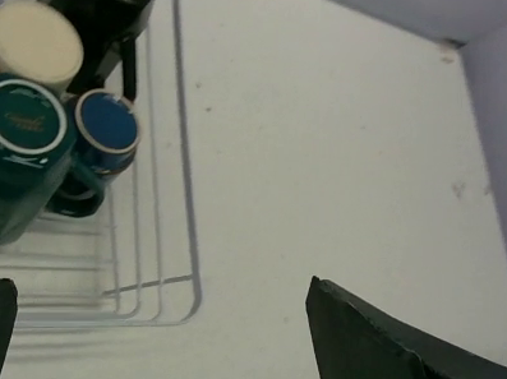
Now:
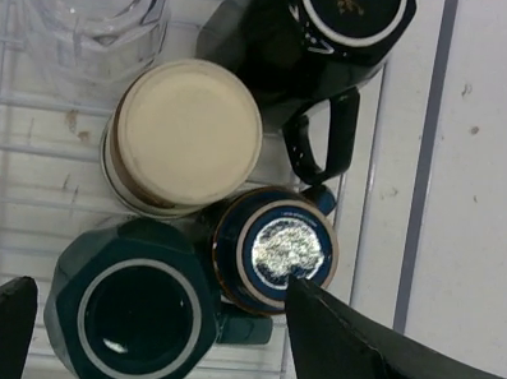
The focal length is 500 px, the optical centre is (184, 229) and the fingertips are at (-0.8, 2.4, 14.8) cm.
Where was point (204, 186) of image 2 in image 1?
[50, 71]
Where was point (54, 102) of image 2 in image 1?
out of view
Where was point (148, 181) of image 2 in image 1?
[13, 62]
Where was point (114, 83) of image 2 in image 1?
out of view
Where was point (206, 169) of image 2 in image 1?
[50, 60]
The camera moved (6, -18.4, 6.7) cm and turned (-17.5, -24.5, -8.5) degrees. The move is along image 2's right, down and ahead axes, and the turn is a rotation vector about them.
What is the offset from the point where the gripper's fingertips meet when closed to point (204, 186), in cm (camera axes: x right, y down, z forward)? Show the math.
Match in image 1: (50, 71)
Lens distortion: small
With the camera's turn undone = (50, 71) rotated by (17.5, 24.5, 8.5) degrees = (306, -124)
Disparity in y = -124 − 186 = -310 px
Pixels from centre = -124 − 229 = -353 px
Depth = (focal length × move down − pixels from centre × move ahead) ÷ disparity = (500 × (-18.4) − (-353) × 6.7) ÷ (-310) = (-9200 − (-2365.1)) ÷ (-310) = -6834.9 ÷ (-310) = 22.0 cm
Right of the camera = (x − centre x) × depth ÷ focal length = (204 − 184) × 22.0 ÷ 500 = 0.9 cm
Down from the camera = (y − centre y) × depth ÷ focal length = (186 − 229) × 22.0 ÷ 500 = -1.9 cm
Offset = (right, down, depth) − fingertips = (0.9, -1.9, 22.0) − (-0.8, 2.4, 14.8) = (1.7, -4.3, 7.2) cm
If I closed now, would that point be between the fingertips? no
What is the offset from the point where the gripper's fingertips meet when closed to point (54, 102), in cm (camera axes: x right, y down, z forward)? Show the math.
Match in image 1: out of view, so can't triangulate
Estimated depth ≈ 30.5 cm
Right of the camera = (x − centre x) × depth ÷ focal length = (54 − 184) × 30.5 ÷ 500 = -7.9 cm
Down from the camera = (y − centre y) × depth ÷ focal length = (102 − 229) × 30.5 ÷ 500 = -7.7 cm
Offset = (right, down, depth) − fingertips = (-7.9, -7.7, 30.5) − (-0.8, 2.4, 14.8) = (-7.1, -10.1, 15.7) cm
If I closed now, would that point be between the fingertips? no
